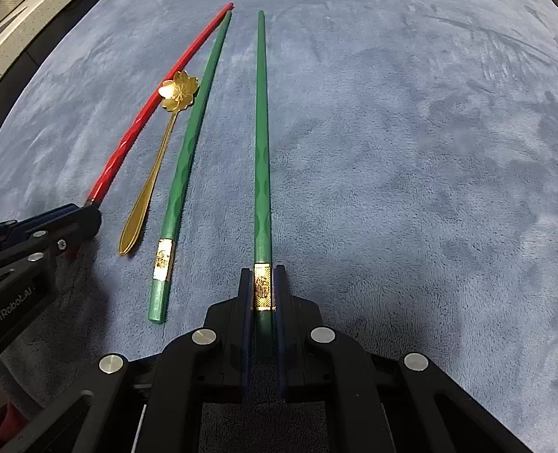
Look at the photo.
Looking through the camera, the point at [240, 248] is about 14 centimeters away.
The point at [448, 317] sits 11 centimeters from the camera.
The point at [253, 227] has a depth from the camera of 14 centimeters.
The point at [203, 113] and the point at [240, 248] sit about 9 centimeters from each other.
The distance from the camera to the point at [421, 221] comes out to 13 centimeters.
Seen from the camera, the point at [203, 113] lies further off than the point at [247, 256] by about 3 centimeters.
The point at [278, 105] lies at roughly 16 centimeters from the camera.
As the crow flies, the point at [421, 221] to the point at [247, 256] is 8 centimeters.
